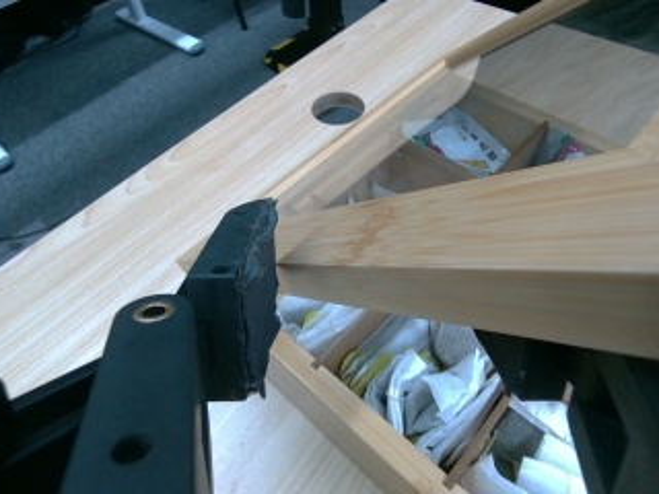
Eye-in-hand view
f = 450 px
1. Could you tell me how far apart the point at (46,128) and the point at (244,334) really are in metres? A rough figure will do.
1.7 metres
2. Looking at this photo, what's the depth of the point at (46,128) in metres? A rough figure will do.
1.5 metres
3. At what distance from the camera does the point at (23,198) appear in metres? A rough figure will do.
1.3 metres
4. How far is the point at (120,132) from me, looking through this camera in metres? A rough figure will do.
1.5 metres
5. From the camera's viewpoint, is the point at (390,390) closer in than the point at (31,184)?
Yes
